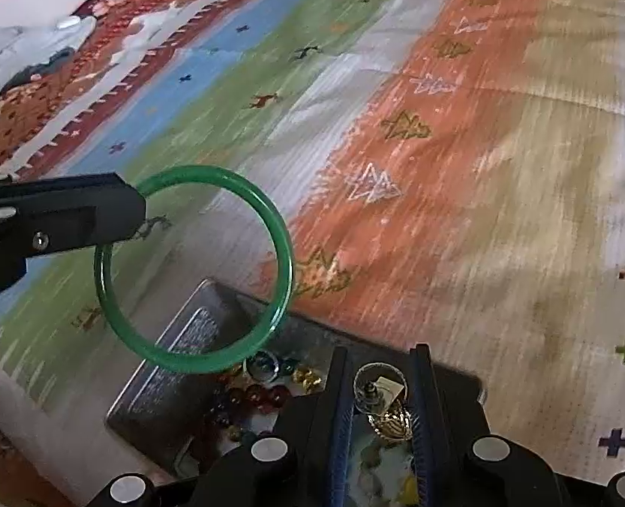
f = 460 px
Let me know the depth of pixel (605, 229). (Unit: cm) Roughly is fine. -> 26 centimeters
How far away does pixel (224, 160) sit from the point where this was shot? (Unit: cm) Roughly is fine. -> 38 centimeters
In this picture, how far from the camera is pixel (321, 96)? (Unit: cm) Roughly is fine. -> 41 centimeters
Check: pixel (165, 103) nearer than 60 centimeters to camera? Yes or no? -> yes
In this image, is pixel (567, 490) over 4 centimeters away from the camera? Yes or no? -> yes
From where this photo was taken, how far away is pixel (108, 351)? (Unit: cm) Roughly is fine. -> 29 centimeters
